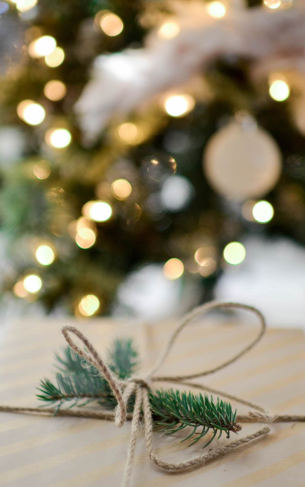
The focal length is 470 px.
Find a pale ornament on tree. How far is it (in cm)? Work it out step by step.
Position in the image: (242, 160)
Endpoints: (243, 119), (243, 200)
Span in pixels = 200 - 119 = 81 px
True span ≈ 8.3 cm
Distance from the camera = focal length × true span / span in pixels = 470 × 8.3 / 81 = 48.2 cm
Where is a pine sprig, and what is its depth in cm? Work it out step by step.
Position in the image: (161, 401)
Endpoints: (41, 380), (240, 425)
Span in pixels = √((240 - 41)² + (425 - 380)²) = 204 px
True span ≈ 12.7 cm
Distance from the camera = focal length × true span / span in pixels = 470 × 12.7 / 204 = 29.3 cm
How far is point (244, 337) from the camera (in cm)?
37.0
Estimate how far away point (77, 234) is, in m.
0.576
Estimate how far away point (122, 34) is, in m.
0.506
